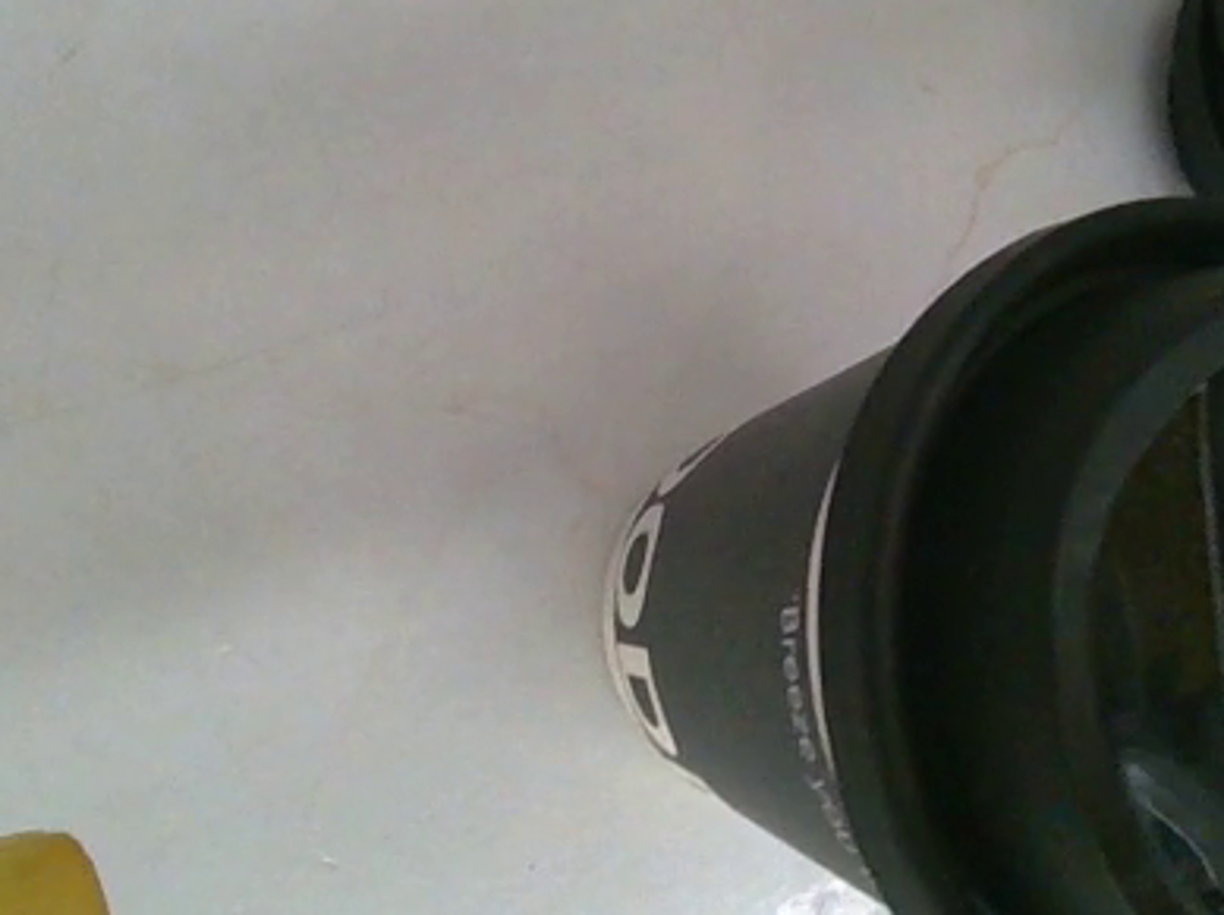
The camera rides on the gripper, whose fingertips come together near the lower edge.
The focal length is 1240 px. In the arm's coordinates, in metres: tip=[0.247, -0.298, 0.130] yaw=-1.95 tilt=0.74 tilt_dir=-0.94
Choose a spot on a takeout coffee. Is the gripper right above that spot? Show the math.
Takeout coffee: at (1109, 658)
Where the gripper would land: (411, 762)
Error right in the picture ≈ 0.033 m
Error up in the picture ≈ 0.017 m
Picture right, in the arm's axes = (cos(yaw), sin(yaw)) = (cos(-1.95), sin(-1.95)) = (-0.370, -0.929)
Picture up, in the arm's axes = (-sin(yaw), cos(yaw)) = (0.929, -0.370)
Move = error right * picture right + error up * picture up = 0.033 * (-0.370, -0.929) + 0.017 * (0.929, -0.370) = (0.004, -0.037) m
Target = tip + move = (0.247, -0.298) + (0.004, -0.037) = (0.251, -0.335) m
Distance to move = sqrt(0.004^2 + (-0.037)^2) = 0.037 m
Lined up (within 0.02 m)? 0.037 >= 0.02, so no
